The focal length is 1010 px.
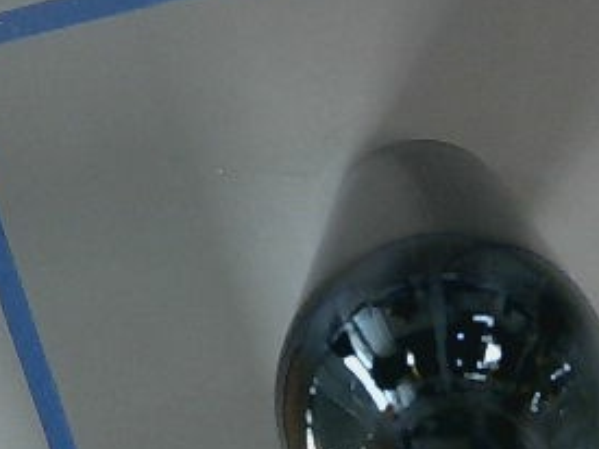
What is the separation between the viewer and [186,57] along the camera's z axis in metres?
0.357

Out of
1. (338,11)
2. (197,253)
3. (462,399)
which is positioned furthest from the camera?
(197,253)

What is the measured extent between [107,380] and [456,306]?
8.79 inches

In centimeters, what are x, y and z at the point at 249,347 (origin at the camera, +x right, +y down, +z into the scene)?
(-1.9, 4.6, 38.0)

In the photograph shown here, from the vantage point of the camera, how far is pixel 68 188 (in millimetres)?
373

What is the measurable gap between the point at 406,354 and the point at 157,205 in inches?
7.68

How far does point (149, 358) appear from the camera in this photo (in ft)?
1.264

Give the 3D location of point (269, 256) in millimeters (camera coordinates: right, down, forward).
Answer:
(-11, 12, 371)

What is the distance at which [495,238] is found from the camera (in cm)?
21.0

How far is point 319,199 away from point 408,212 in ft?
0.422

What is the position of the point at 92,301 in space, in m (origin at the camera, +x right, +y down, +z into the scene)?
(-0.076, 0.029, 0.382)

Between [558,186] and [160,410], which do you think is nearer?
[558,186]

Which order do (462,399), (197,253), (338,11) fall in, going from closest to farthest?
(462,399)
(338,11)
(197,253)

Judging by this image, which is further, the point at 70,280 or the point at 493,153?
the point at 70,280

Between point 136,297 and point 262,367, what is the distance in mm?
53

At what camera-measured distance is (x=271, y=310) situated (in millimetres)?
376

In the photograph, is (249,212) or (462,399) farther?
(249,212)

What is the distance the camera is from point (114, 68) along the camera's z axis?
1.184 ft

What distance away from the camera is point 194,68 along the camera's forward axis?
1.175 feet

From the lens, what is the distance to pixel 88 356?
387mm

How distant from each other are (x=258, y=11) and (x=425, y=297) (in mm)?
181

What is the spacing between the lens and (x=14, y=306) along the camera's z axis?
385mm
